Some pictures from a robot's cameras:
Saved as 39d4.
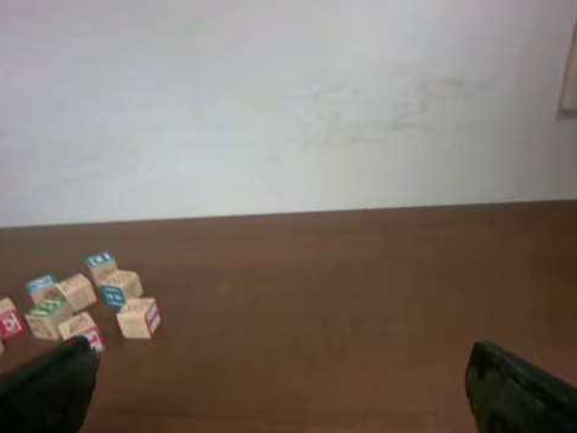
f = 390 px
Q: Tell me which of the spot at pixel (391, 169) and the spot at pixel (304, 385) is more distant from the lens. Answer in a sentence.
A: That would be the spot at pixel (391, 169).
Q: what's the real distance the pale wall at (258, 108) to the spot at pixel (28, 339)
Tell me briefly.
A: About 16.4 in, straight-line.
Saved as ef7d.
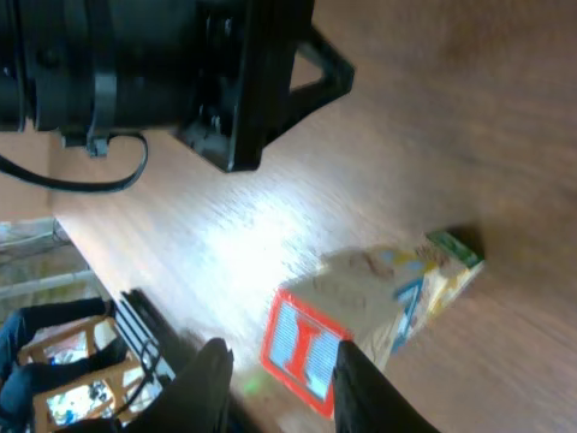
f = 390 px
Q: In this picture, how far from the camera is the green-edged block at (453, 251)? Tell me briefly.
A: Looks like 8.4 in.
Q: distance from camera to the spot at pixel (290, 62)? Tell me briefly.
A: About 5.6 in from the camera.
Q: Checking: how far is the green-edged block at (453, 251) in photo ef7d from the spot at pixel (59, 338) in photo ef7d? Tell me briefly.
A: Roughly 73.8 in in a straight line.
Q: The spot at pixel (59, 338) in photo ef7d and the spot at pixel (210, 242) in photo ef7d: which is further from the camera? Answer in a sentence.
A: The spot at pixel (59, 338) in photo ef7d is more distant.
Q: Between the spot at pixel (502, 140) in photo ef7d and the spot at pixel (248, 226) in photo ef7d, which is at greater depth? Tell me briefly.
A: The spot at pixel (248, 226) in photo ef7d.
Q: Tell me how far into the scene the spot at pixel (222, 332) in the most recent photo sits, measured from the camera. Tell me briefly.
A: About 15.5 in.
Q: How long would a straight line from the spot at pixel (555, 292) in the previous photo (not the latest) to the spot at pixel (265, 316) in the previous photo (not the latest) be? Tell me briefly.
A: Around 12.2 in, point to point.
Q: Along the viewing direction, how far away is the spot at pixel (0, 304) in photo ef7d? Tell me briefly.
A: 68.3 in.
